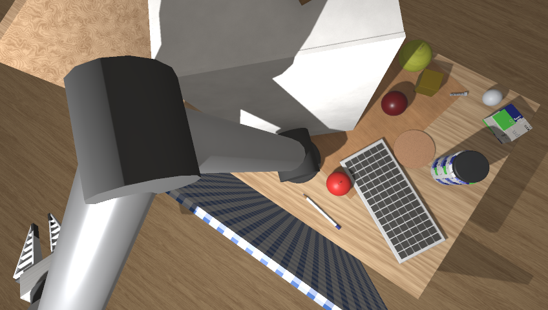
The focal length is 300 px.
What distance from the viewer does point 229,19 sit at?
0.355 m

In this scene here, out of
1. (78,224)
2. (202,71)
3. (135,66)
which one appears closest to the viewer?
(135,66)

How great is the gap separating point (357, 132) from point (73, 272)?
704 mm

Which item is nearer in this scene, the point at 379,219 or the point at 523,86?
the point at 379,219

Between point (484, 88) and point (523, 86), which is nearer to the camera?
point (484, 88)

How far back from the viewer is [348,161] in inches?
31.49

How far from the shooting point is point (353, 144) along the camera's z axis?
2.691ft

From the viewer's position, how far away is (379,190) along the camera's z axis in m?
0.780

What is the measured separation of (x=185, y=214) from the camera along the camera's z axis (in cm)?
184.4

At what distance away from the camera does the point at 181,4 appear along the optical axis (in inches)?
14.45

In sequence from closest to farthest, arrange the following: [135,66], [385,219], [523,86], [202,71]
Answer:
[135,66], [202,71], [385,219], [523,86]

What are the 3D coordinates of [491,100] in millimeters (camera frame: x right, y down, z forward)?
(549, -138, 747)

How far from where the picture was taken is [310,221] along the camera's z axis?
81.6 centimetres

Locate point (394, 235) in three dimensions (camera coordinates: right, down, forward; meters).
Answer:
(0.310, 0.207, 0.762)

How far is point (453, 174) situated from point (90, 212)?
2.263 ft

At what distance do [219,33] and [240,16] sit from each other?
0.032m

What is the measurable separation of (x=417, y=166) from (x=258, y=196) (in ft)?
2.860

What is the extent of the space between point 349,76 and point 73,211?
365 mm

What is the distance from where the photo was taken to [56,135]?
2050mm

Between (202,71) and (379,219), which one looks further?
(379,219)

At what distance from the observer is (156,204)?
6.172 feet

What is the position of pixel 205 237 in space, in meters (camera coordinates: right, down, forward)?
(-0.417, 0.504, 1.809)

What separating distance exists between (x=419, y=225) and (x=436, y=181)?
0.404ft
